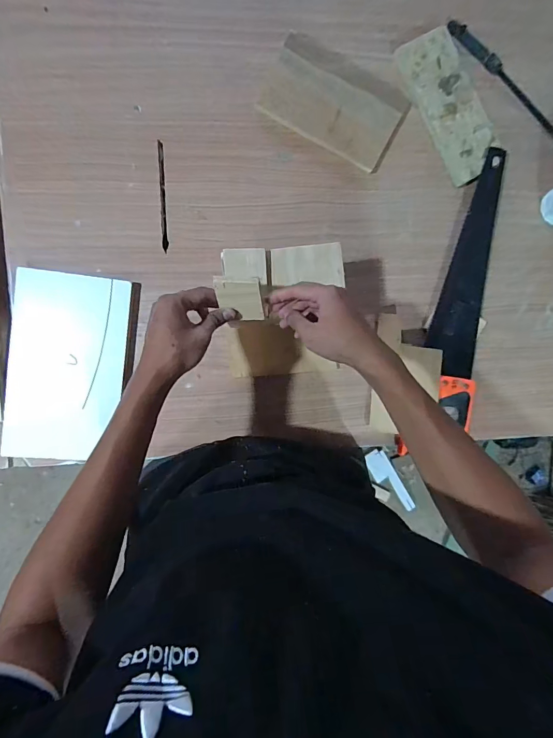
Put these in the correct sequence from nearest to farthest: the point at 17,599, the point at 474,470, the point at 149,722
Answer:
1. the point at 149,722
2. the point at 17,599
3. the point at 474,470

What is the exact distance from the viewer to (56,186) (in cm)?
58.7

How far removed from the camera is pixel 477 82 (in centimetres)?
62.0

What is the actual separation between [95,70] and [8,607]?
0.710 m

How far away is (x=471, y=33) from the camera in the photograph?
618mm

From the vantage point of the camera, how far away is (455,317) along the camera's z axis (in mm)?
642

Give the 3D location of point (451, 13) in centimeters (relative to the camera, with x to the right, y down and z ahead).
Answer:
(28.8, -58.4, 62.3)

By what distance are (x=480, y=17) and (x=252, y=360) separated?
2.199ft

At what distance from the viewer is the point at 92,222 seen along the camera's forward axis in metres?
0.598

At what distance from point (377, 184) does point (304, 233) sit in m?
0.144

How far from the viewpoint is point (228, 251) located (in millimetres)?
487

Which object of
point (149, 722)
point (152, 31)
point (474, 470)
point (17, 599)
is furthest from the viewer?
point (152, 31)

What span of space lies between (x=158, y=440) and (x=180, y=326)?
287mm

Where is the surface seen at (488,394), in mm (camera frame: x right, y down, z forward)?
(384, 46, 687)

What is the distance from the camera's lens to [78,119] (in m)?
0.584

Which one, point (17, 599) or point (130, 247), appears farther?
point (130, 247)

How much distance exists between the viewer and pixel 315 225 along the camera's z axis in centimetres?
63.1

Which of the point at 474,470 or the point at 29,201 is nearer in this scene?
the point at 474,470

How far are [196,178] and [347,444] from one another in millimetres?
500

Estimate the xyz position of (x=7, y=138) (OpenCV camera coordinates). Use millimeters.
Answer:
(-407, -348, 573)

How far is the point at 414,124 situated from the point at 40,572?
0.774 metres

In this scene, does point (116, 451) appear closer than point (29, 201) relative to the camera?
Yes

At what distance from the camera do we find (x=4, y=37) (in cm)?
56.2
